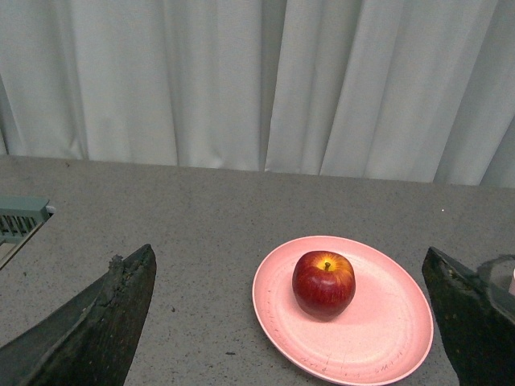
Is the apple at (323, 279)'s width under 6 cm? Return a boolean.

false

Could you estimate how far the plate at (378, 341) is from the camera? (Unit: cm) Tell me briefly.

The camera is separated from the plate at (378, 341) by 38.5 cm.

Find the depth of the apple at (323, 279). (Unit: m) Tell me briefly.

The apple at (323, 279) has a depth from the camera of 0.375 m.

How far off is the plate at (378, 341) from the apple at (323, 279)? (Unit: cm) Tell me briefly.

The 3D distance between the apple at (323, 279) and the plate at (378, 341) comes to 10.5 cm.

